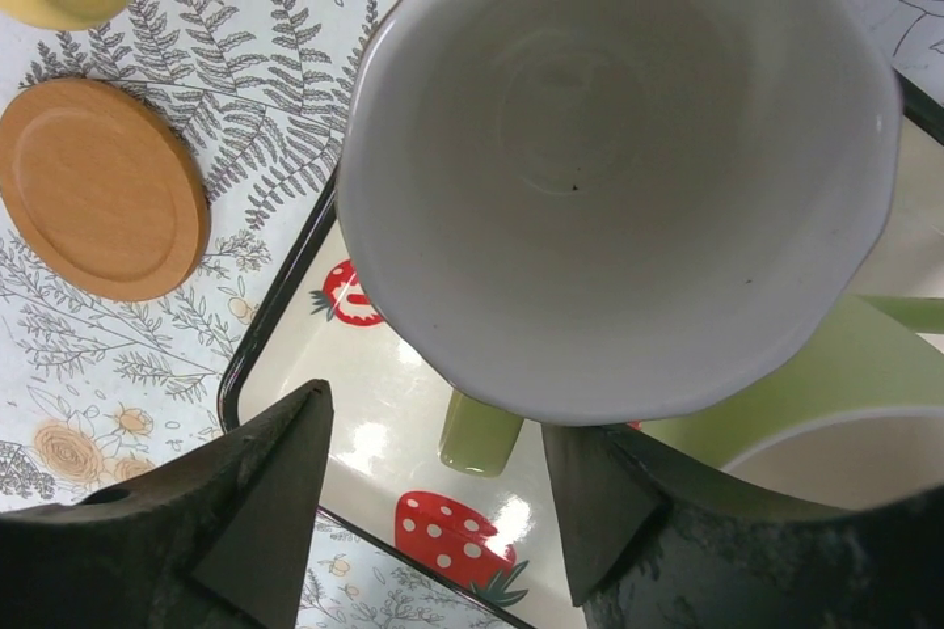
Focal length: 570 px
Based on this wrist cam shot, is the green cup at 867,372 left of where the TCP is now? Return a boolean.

False

